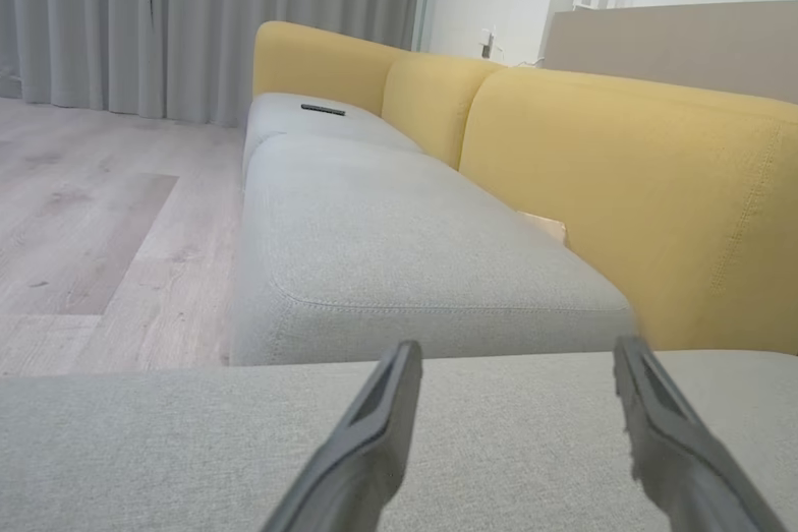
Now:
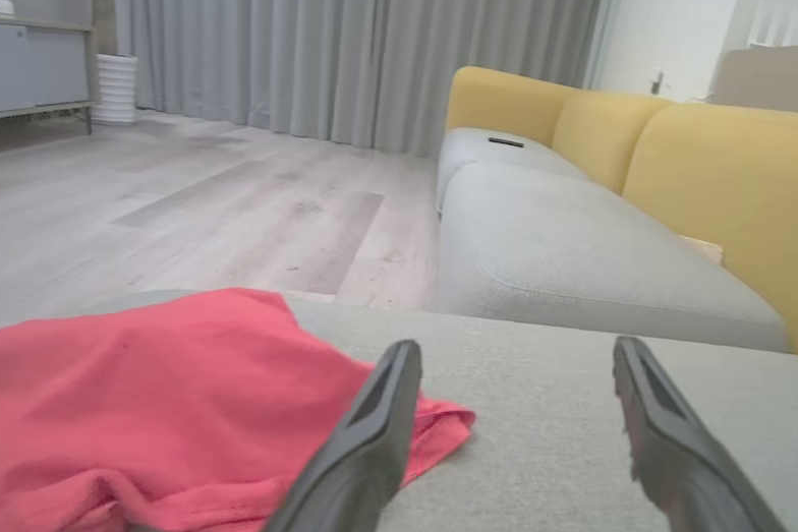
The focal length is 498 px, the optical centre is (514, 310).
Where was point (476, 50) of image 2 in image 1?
[285, 3]
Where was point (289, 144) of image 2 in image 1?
[49, 117]
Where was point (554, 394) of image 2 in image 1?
hidden
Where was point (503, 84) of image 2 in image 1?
[318, 43]
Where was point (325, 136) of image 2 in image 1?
[100, 106]
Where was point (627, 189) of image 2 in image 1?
[463, 162]
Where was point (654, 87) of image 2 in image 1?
[485, 51]
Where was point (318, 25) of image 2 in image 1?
out of view
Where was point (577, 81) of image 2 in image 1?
[404, 42]
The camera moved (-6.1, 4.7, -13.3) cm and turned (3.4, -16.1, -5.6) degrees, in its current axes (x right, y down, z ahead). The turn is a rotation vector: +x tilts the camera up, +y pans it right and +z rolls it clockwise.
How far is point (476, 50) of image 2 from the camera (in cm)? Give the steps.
Match in image 1: (285, 3)
Lens distortion: too large to triangulate
Estimated depth ~ 352.0 cm
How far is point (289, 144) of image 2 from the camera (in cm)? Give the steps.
Match in image 1: (49, 117)
Lens distortion: too large to triangulate
Estimated depth ~ 317.8 cm
